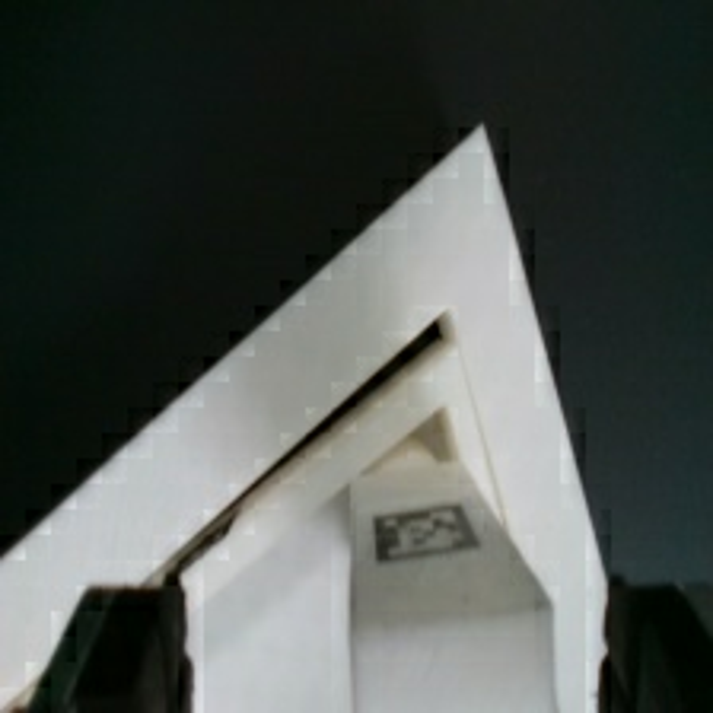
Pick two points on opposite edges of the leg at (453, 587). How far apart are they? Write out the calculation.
Physical size ≈ 3.2 cm
Edge pixels: (356, 589), (537, 586)
Size in pixels = √((537 - 356)² + (589 - 586)²) = 181 px
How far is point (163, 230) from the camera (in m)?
0.159
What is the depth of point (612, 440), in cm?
16.5
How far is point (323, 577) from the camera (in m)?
0.161
